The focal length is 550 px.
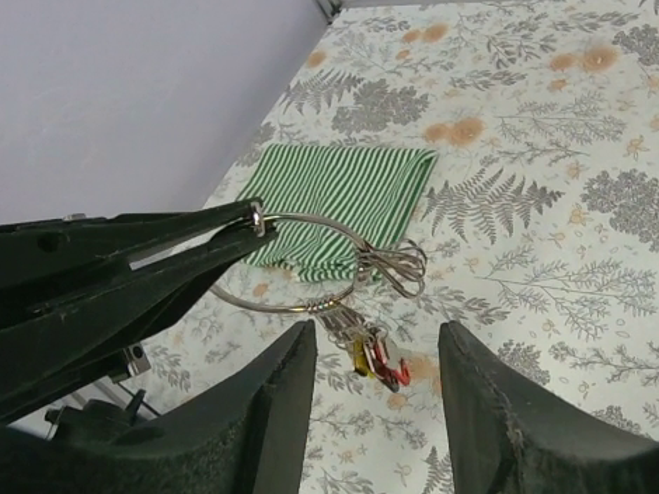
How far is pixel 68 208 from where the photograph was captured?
796 mm

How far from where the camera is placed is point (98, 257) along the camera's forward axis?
20.8cm

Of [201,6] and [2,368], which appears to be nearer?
[2,368]

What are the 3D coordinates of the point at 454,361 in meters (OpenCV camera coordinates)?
(0.027, 0.024, 0.113)

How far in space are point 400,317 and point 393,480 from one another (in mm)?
162

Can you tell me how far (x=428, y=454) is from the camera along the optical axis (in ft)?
1.557

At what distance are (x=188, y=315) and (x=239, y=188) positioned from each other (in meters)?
0.207

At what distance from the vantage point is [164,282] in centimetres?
21.6

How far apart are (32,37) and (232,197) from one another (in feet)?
1.028

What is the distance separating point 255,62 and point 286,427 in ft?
3.028

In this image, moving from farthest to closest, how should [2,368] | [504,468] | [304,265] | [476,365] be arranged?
[304,265], [2,368], [476,365], [504,468]

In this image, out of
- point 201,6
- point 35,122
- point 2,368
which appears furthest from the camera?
point 201,6

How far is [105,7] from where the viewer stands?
0.772 metres

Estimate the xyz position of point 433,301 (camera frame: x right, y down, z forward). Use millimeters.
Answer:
(107, 55, 555)

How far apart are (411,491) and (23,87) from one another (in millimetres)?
666

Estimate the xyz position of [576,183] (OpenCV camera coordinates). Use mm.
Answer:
(252, -65, 540)

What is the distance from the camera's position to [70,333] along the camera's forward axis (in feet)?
0.653

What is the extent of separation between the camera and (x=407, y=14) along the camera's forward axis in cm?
85.9

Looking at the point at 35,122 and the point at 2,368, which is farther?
the point at 35,122

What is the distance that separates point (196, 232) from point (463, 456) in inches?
5.95

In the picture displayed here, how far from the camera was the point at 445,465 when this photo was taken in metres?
0.462

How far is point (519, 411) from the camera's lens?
0.267 feet

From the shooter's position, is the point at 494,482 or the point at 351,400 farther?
the point at 351,400
